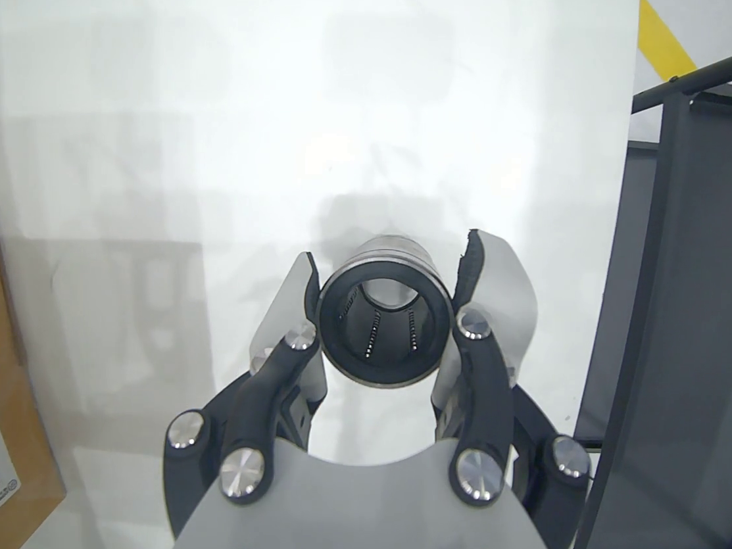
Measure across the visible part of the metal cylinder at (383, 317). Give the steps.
Actual span ≈ 4.9 cm
Edge pixels: (352, 253), (415, 381)
Span in the image = √((415 − 352)² + (381 − 253)²) = 143 px
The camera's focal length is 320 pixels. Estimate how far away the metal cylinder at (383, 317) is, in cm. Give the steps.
Distance from the camera = focal length × actual span ÷ span in the image = 320 × 4.9 ÷ 143 = 11.0 cm
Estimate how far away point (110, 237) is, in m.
0.182
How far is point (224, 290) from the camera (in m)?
0.190
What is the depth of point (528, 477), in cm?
7.2
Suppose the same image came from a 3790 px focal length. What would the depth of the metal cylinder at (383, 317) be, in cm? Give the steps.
Distance from the camera = focal length × actual span ÷ span in the image = 3790 × 4.9 ÷ 143 = 129.9 cm
